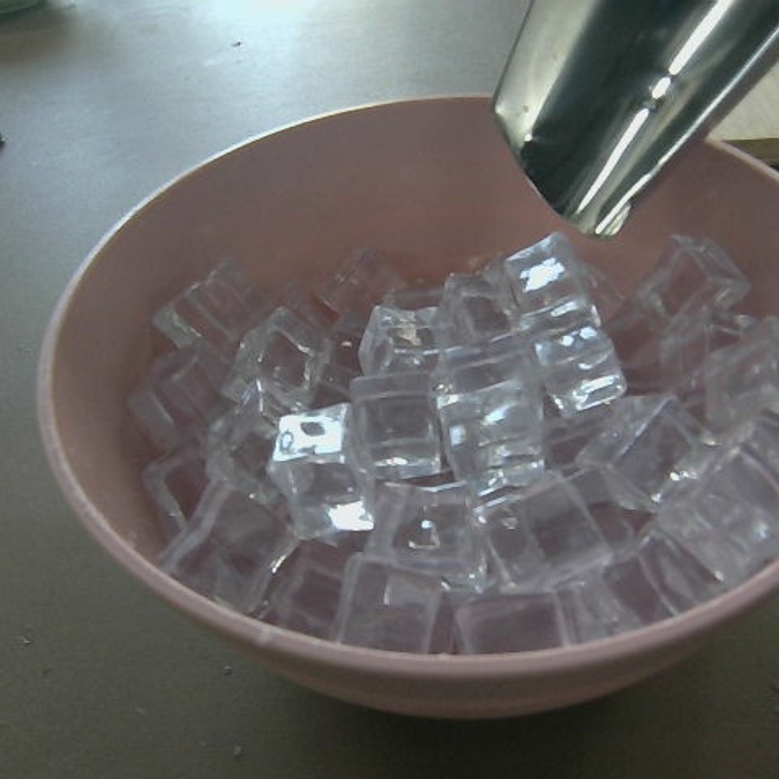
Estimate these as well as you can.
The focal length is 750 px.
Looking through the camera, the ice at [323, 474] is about 18.4 cm away.
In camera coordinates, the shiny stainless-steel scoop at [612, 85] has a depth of 19.3 cm.
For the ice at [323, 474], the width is 2.4 cm.
